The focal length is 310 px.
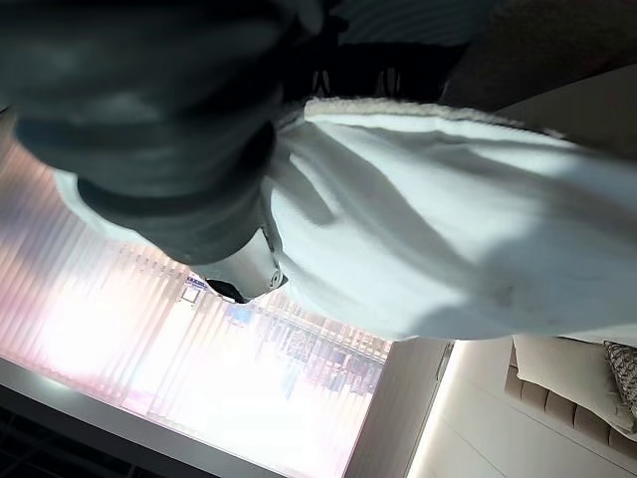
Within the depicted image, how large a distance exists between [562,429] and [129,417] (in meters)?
1.82

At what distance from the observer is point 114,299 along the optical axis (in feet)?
5.12

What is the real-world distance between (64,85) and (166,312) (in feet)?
5.46

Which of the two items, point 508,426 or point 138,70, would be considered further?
point 508,426

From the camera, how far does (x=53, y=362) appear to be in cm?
147.0

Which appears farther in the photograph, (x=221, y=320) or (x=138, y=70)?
(x=221, y=320)

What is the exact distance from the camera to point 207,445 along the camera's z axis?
5.197 feet

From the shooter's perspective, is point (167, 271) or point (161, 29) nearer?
point (161, 29)

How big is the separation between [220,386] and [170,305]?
0.49 m

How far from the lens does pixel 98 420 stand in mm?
1483

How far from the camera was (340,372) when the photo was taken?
181.6cm

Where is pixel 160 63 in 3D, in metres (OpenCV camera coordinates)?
(-0.047, -0.063, 0.105)

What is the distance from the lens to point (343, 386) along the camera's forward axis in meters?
1.81

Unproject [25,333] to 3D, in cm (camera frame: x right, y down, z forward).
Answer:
(-128.4, 36.9, 145.5)

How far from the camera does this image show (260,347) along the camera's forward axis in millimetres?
1709

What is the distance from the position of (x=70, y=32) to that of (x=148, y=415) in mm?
1816

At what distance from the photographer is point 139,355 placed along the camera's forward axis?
1558mm

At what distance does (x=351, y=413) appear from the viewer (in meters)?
1.80

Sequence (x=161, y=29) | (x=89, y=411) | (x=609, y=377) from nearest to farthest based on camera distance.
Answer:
(x=161, y=29)
(x=609, y=377)
(x=89, y=411)

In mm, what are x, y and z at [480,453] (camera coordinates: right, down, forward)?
(777, 883, 1394)

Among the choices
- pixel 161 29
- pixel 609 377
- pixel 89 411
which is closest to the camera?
pixel 161 29

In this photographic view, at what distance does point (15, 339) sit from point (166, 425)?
0.80m

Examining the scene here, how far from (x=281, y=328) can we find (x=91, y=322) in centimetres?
92.9
